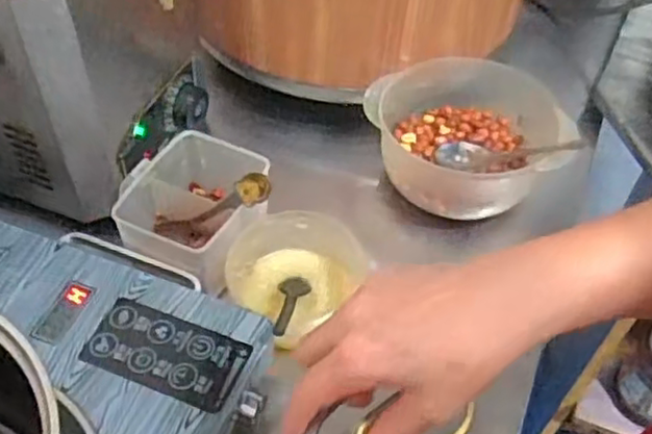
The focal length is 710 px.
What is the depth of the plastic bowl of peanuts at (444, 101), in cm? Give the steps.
Edges: (380, 141), (584, 141)
True size ≈ 18.9 cm
Size in the image = 584 - 380 = 204 px
Depth = focal length * true size / size in the image = 710 * 18.9 / 204 = 65.8 cm
